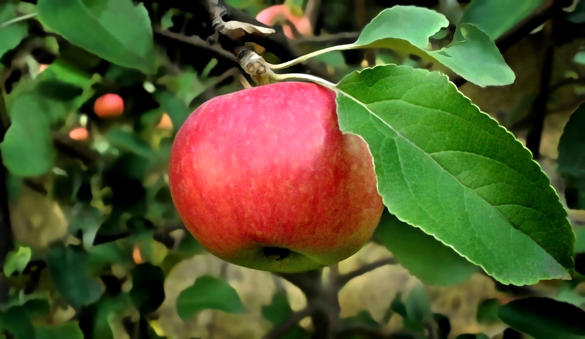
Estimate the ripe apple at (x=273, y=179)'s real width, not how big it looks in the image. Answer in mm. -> 75 mm.
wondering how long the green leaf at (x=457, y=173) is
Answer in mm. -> 91 mm.
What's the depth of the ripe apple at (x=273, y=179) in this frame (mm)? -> 194 mm.
